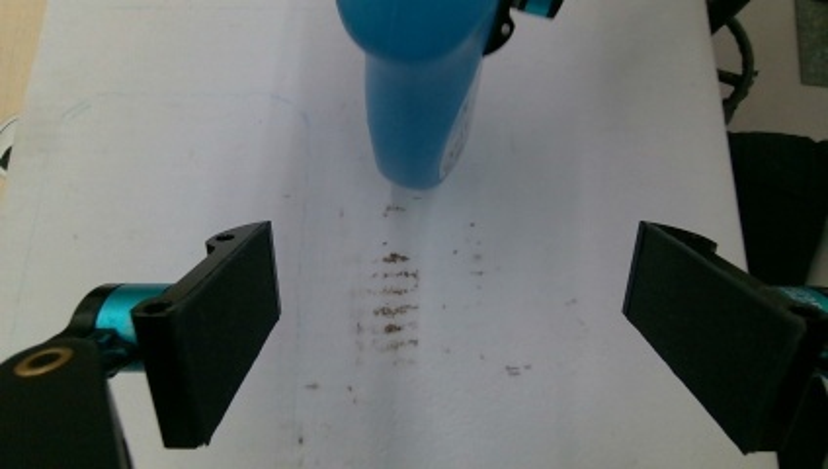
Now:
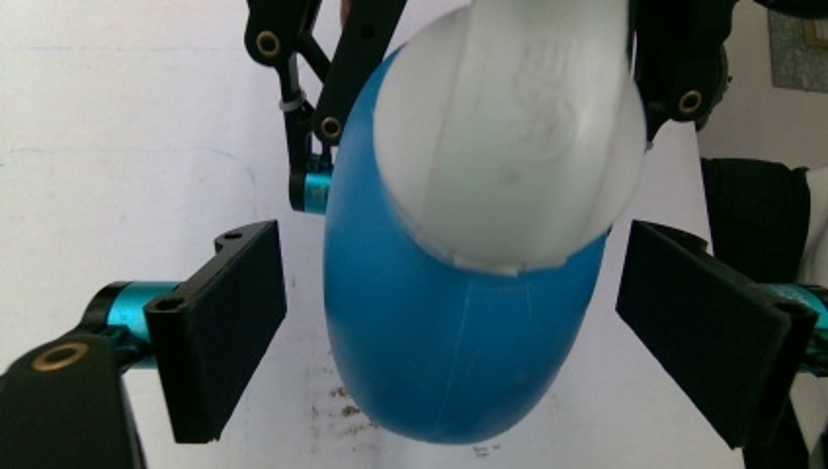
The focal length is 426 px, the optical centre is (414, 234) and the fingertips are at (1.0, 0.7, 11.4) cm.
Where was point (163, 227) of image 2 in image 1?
[225, 162]
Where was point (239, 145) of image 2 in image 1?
[294, 92]
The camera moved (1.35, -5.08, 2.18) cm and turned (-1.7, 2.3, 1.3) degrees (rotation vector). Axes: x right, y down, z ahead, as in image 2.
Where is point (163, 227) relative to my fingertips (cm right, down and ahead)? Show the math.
Match in image 1: (225, 162)
Lens distortion: small
Corrected for the turn = (225, 162) rotated by (1.7, -2.3, -1.3) degrees = (201, 152)
Shift in y = 152 - 227 = -75 px
Pixels from centre = 152 - 234 = -82 px
Depth = (focal length × move down - pixels from centre × move ahead) / shift = (426 × (-5.08) - (-82) × 2.18) / (-75) = (-2164.08 - (-178.76)) / (-75) = -1985.32 / (-75) = 26.5 cm
Right of the camera = (x - centre x) × depth / focal length = (163 - 414) × 26.5 / 426 = -15.6 cm
Down from the camera = (y - centre y) × depth / focal length = (227 - 234) × 26.5 / 426 = -0.4 cm
From the fingertips = (right, down, depth) - fingertips = (-15.6, -0.4, 26.5) - (1.0, 0.7, 11.4) = (-16.6, -1.1, 15.1) cm
Would the fingertips close on that exact spot? no
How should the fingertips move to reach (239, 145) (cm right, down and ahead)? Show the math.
Match in image 1: (294, 92)
Lens distortion: small
Corrected for the turn = (294, 92) rotated by (1.7, -2.3, -1.3) degrees = (271, 79)
Shift in y = 79 - 145 = -66 px
Pixels from centre = 79 - 234 = -155 px
Depth = (focal length × move down - pixels from centre × move ahead) / shift = (426 × (-5.08) - (-155) × 2.18) / (-66) = (-2164.08 - (-337.9)) / (-66) = -1826.18 / (-66) = 27.7 cm
Right of the camera = (x - centre x) × depth / focal length = (239 - 414) × 27.7 / 426 = -11.4 cm
Down from the camera = (y - centre y) × depth / focal length = (145 - 234) × 27.7 / 426 = -5.8 cm
From the fingertips = (right, down, depth) - fingertips = (-11.4, -5.8, 27.7) - (1.0, 0.7, 11.4) = (-12.4, -6.5, 16.3) cm
Would the fingertips close on that exact spot? no
